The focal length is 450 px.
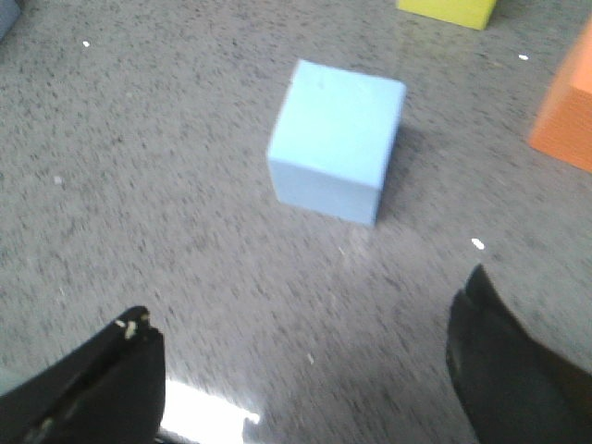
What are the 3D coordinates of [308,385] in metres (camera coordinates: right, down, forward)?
(0.008, 0.093, 0.245)

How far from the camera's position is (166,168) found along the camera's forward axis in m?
0.299

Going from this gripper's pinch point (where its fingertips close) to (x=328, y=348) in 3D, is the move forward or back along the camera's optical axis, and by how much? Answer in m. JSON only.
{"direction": "forward", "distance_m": 0.135}

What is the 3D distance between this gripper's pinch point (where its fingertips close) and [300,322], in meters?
0.144

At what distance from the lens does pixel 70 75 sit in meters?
0.332

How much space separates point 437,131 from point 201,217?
0.529 feet

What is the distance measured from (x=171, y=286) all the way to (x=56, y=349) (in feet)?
0.235

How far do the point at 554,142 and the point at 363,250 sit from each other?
0.130m

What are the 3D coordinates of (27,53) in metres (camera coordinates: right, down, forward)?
(-0.198, -0.118, 0.343)

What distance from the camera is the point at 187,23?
0.343 m

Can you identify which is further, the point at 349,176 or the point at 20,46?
the point at 20,46

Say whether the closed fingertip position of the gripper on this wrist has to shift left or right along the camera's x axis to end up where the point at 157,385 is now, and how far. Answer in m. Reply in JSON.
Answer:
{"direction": "left", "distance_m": 0.036}

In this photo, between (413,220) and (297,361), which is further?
(413,220)

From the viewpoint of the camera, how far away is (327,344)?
252 mm

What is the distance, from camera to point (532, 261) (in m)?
0.261

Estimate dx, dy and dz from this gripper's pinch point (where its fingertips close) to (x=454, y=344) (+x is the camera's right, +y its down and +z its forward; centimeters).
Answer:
(3.6, 0.0, -0.6)

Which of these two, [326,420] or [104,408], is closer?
[104,408]

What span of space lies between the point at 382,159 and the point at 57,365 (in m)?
0.174

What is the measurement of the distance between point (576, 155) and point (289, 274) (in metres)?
0.184

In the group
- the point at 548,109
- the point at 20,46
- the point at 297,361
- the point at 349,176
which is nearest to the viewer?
the point at 349,176

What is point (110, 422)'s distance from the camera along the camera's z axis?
0.290ft

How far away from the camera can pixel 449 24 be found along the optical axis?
1.072 feet

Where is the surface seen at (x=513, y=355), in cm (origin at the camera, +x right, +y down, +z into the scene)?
(4.1, 2.7, 8.5)

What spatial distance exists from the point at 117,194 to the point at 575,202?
0.281 m

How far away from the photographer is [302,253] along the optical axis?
27.2cm

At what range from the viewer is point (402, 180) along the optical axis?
0.935ft

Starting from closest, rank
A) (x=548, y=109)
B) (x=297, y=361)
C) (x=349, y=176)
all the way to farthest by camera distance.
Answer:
(x=349, y=176) → (x=297, y=361) → (x=548, y=109)
